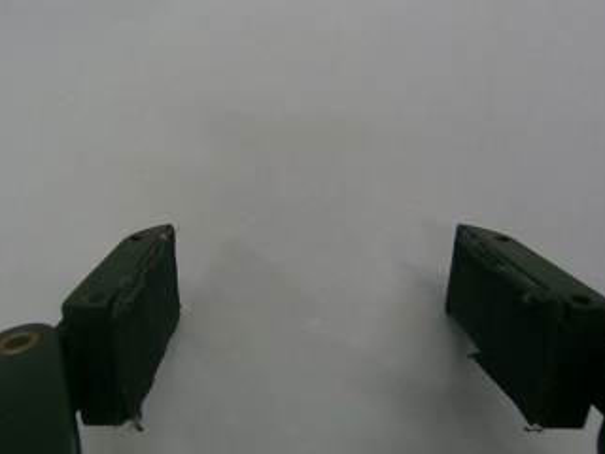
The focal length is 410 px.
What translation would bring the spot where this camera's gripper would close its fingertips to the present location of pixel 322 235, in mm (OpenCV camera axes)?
(4, -4, 6)

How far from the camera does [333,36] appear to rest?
0.16 meters

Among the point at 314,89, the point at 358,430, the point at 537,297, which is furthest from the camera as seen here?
the point at 314,89

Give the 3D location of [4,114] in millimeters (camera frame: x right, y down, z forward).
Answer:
(-104, -39, 136)

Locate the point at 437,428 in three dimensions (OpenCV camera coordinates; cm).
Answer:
(3.1, 4.7, 9.7)

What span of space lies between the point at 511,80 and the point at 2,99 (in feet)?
0.60

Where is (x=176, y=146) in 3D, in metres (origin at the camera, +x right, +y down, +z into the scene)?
(-0.041, -0.026, 0.132)

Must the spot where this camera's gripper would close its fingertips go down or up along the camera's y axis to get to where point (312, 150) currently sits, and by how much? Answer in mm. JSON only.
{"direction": "up", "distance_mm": 31}

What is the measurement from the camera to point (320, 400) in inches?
3.88

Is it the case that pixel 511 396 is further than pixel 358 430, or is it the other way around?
pixel 358 430

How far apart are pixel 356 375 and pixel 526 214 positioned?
0.07m

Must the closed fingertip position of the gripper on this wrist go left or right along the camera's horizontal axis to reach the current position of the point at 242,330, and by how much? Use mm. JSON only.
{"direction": "left", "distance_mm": 17}

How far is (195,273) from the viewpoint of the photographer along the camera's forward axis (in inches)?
4.41

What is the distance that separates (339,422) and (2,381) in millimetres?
70

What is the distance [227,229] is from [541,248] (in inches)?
3.52

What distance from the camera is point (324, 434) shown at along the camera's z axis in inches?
3.75

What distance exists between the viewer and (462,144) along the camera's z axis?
0.447ft

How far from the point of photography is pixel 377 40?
15.8 cm

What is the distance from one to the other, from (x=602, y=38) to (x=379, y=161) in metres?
0.11

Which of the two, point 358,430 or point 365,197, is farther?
point 365,197

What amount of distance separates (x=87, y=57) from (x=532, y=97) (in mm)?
162

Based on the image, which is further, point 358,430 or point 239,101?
point 239,101

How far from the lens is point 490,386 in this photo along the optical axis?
102 millimetres

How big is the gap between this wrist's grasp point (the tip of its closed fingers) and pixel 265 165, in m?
0.03

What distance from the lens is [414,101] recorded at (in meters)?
0.14

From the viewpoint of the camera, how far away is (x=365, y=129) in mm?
138

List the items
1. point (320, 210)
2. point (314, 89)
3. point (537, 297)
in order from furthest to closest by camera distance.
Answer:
point (314, 89) > point (320, 210) > point (537, 297)
